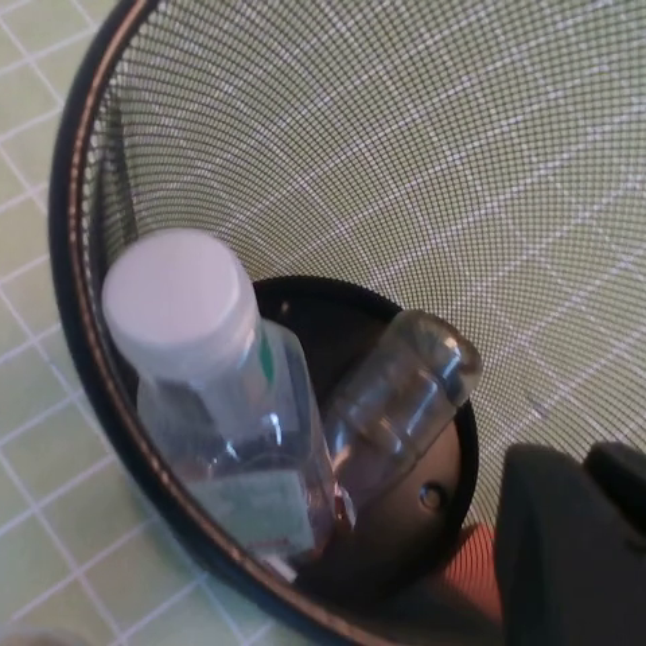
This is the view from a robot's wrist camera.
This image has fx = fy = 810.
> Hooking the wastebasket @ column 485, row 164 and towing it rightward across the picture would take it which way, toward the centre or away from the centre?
away from the centre
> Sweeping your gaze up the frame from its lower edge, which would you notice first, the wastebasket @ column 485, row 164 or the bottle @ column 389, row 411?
the bottle
